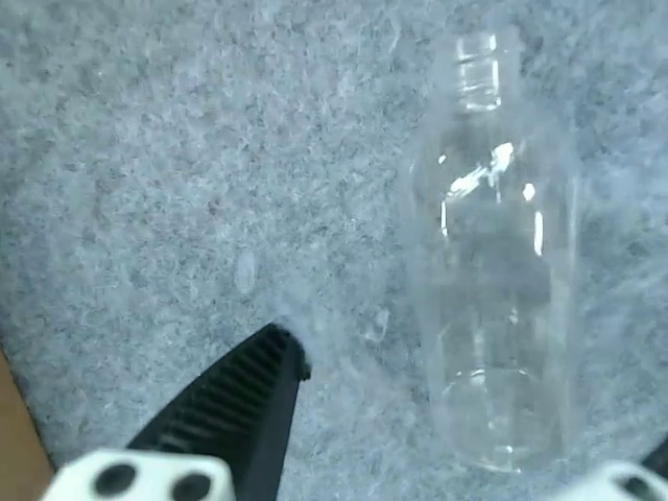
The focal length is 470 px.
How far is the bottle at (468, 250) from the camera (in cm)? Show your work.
True size ≈ 4.9 cm
Endpoints: (408, 250), (575, 250)
Size in the image = 575 - 408 = 167 px
Distance = focal length × true size / size in the image = 470 × 4.9 / 167 = 13.8 cm
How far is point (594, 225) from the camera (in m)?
0.14
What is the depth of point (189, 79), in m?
0.13
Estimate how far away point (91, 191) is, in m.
0.14
